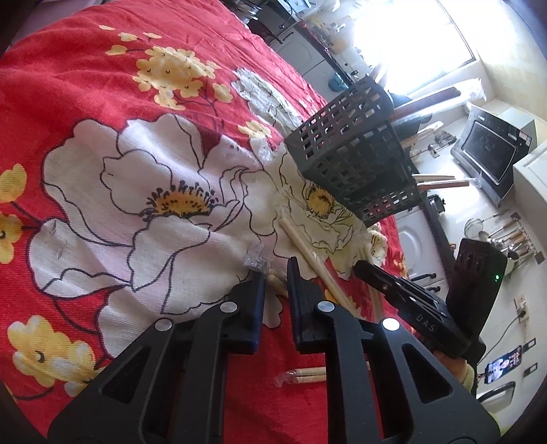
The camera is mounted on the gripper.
1. Check whether pixel (211, 327) lies at a greater depth than pixel (378, 180).
No
2. Please tell me whether pixel (243, 78) or pixel (376, 88) is farther from the camera.
When pixel (243, 78) and pixel (376, 88) are compared by camera distance, the farther is pixel (243, 78).
3. Which lies at the greater depth: pixel (247, 73) or pixel (101, 192)?
When pixel (247, 73) and pixel (101, 192) are compared by camera distance, the farther is pixel (247, 73).
